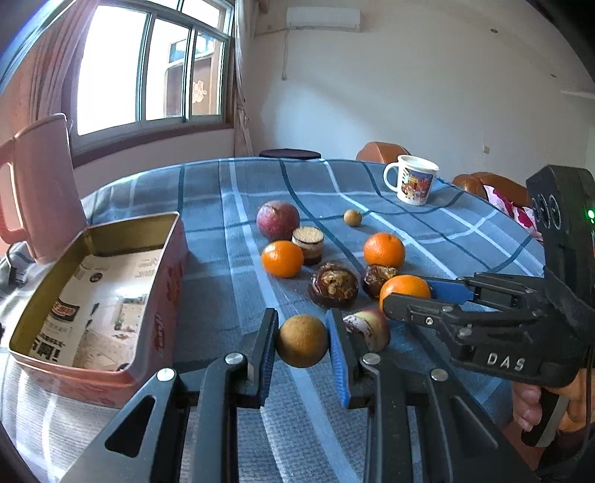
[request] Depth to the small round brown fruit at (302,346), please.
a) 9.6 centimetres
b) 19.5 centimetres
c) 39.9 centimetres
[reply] a
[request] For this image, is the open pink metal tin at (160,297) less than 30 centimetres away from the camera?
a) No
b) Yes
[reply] b
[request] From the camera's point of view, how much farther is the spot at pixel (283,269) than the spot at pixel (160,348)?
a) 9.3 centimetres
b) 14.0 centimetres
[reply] a
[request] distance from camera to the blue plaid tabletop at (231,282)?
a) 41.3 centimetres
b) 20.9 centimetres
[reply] b
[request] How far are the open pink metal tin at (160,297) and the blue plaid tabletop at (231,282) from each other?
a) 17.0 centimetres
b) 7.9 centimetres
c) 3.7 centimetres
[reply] b
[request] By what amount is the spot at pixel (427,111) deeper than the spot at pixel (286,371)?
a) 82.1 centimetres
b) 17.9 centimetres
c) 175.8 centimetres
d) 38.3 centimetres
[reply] c
